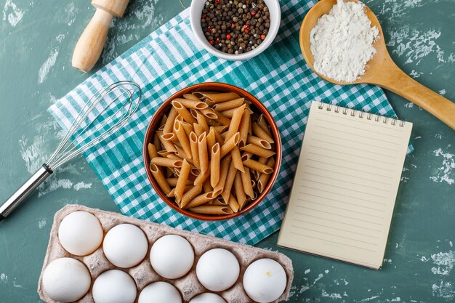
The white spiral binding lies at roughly 720 mm from the camera.
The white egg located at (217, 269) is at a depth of 645 mm.
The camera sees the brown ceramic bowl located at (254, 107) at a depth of 687 mm.
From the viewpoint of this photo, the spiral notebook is 720 mm away.
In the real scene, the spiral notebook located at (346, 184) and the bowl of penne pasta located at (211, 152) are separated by 167 mm, point to point.
